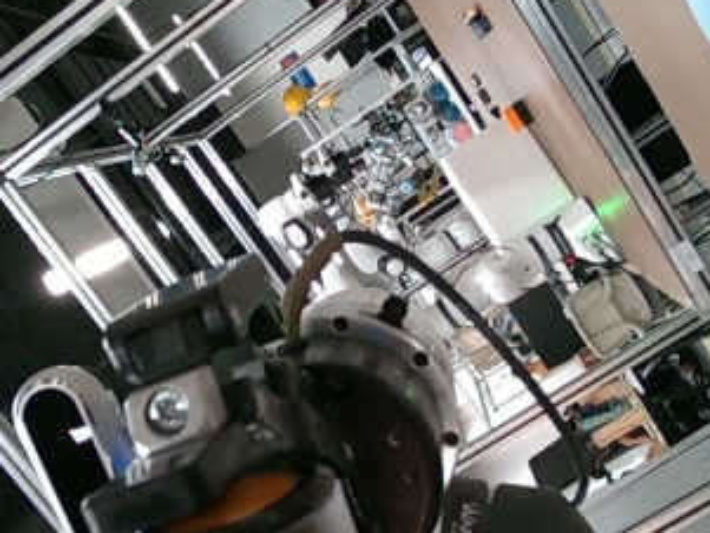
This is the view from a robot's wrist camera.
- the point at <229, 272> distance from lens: 29.7 cm
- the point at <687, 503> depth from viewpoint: 151.5 cm
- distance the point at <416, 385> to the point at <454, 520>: 6.8 cm
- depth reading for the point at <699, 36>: 105.2 cm
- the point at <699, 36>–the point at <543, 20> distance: 111.0 cm
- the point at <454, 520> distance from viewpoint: 36.7 cm
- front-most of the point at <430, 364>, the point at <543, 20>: the point at <430, 364>
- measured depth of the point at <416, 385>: 34.0 cm
